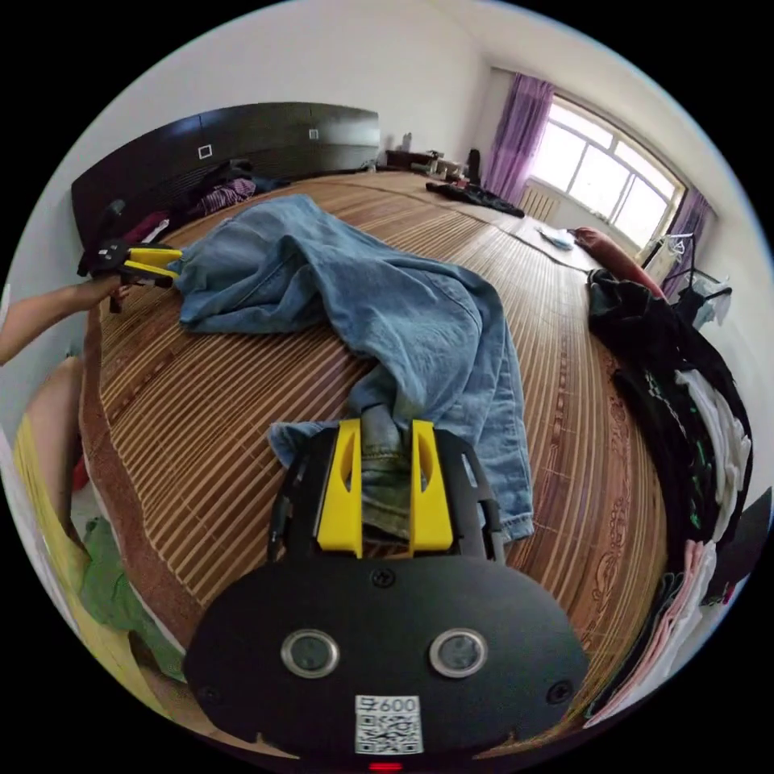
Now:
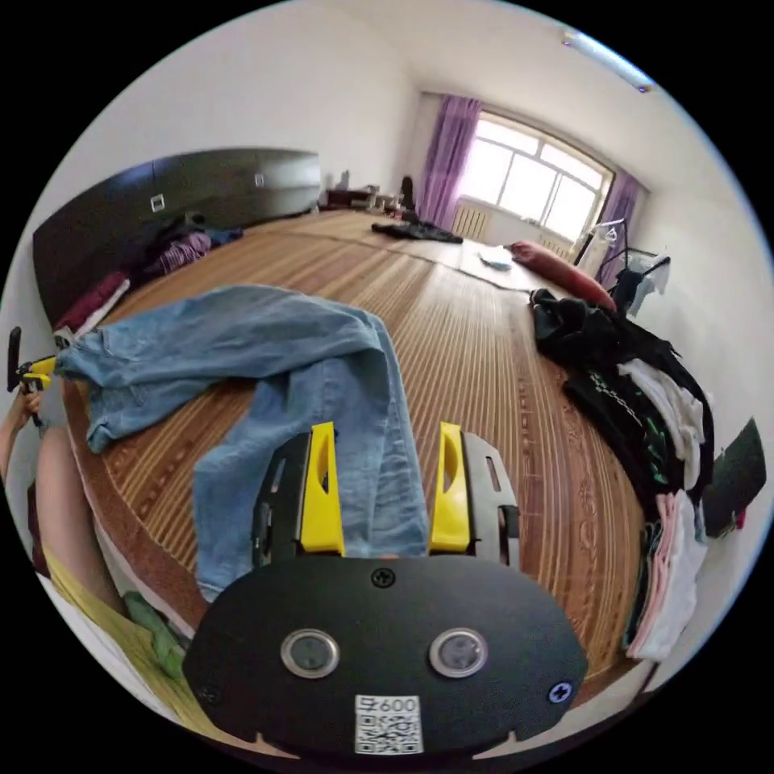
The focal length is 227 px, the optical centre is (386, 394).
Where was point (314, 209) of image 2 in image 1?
[370, 168]
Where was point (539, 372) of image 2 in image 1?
[588, 352]
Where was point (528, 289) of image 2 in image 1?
[587, 270]
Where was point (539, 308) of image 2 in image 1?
[597, 287]
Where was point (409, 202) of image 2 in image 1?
[474, 175]
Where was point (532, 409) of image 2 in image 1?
[573, 390]
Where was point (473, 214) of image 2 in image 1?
[541, 197]
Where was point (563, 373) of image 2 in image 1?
[615, 361]
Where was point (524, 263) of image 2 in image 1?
[586, 248]
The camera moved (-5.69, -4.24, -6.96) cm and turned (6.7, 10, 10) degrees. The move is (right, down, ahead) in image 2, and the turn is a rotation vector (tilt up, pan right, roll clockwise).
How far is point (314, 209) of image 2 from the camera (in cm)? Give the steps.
Match in image 1: (370, 168)
Lens distortion: too large to triangulate
Depth by eye ≈ 159.6 cm
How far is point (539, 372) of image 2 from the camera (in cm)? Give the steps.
Match in image 1: (588, 352)
Lens distortion: too large to triangulate
Depth by eye ≈ 43.8 cm
